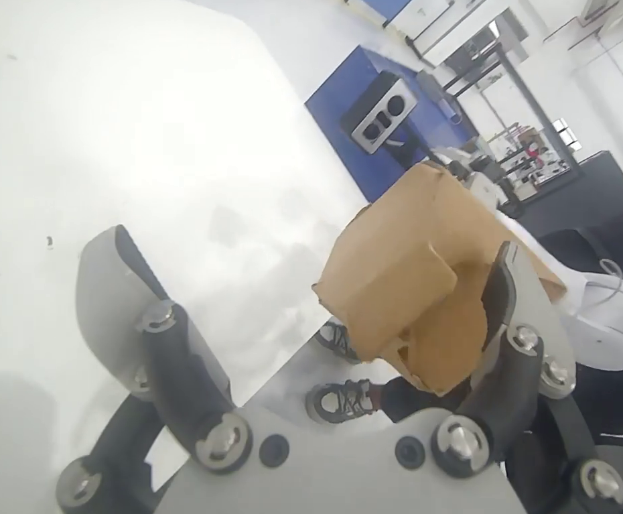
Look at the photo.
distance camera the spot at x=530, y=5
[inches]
About 190.1in.
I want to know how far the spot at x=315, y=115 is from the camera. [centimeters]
About 72.7cm.
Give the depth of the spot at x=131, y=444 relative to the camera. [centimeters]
About 8.4cm.
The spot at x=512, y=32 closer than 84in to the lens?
No.
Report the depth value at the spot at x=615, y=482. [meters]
About 0.060m.
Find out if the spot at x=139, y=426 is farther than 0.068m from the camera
Yes.
